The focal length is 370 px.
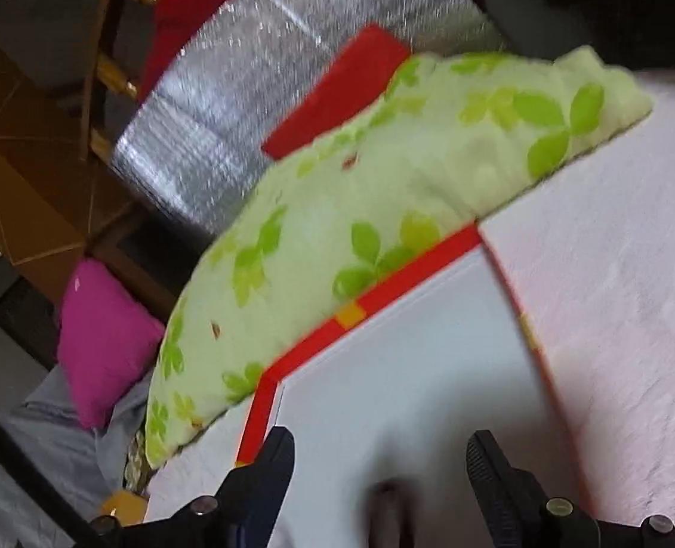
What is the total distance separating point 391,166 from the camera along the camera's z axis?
0.324m

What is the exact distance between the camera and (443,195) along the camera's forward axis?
0.313 m

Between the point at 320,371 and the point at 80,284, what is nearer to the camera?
the point at 320,371

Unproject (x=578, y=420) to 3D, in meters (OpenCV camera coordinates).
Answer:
(0.115, 0.066, 0.137)

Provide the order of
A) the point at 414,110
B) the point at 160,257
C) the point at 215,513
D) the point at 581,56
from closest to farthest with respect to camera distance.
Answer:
the point at 215,513 < the point at 581,56 < the point at 414,110 < the point at 160,257

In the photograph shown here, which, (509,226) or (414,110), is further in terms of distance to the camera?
(414,110)

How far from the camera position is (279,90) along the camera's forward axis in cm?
82.1

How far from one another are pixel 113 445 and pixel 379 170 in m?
0.783

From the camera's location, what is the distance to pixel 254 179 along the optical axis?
96.7cm

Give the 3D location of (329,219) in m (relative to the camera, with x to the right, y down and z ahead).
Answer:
(-0.009, -0.053, 0.355)

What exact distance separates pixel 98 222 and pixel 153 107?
0.358 meters

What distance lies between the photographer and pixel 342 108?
2.483 ft

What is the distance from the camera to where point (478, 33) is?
64.9 cm

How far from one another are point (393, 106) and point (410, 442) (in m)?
0.366

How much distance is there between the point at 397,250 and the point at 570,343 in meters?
0.189

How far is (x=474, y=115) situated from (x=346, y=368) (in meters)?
0.254

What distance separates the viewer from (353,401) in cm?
26.7

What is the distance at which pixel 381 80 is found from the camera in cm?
71.4

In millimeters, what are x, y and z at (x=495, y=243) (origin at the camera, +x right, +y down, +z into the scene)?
(129, -29, 284)

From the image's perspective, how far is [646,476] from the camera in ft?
0.301

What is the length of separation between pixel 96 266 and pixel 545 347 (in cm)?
102.6

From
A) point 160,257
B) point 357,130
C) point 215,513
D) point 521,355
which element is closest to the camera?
point 215,513
